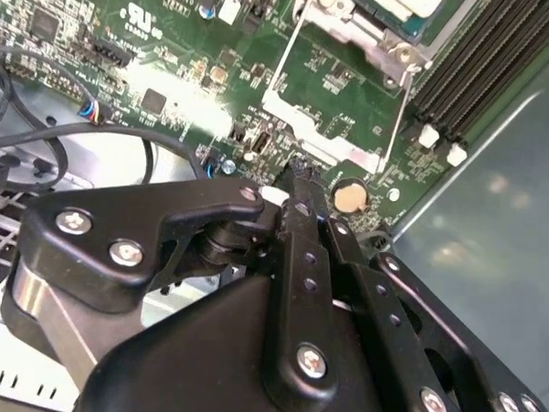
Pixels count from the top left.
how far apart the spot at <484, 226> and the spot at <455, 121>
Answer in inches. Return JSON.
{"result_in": 2.3}
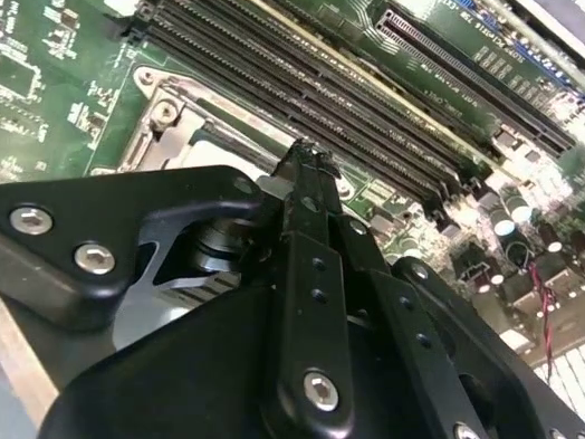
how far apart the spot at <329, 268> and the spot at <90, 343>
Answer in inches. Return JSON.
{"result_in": 1.9}
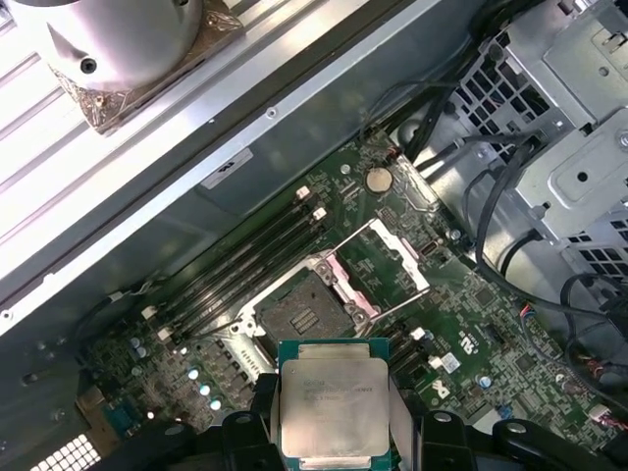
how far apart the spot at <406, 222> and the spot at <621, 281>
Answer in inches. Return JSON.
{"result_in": 6.4}
